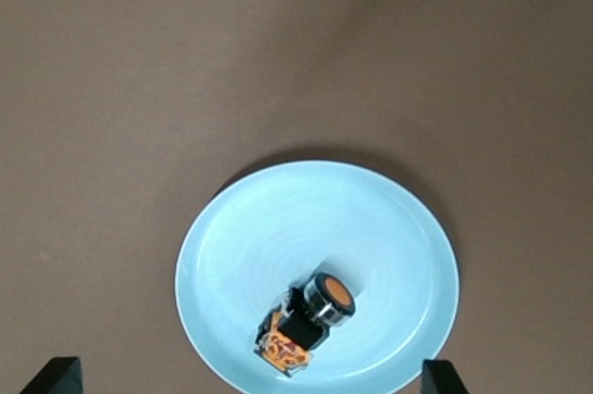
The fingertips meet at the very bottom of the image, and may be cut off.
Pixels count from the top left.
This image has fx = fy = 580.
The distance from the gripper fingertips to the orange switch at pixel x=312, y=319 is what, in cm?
approx. 20.9 centimetres
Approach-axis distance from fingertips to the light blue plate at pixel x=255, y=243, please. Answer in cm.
approx. 21.7 centimetres
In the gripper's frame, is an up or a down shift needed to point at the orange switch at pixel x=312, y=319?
down
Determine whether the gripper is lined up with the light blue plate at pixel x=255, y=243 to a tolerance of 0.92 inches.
yes
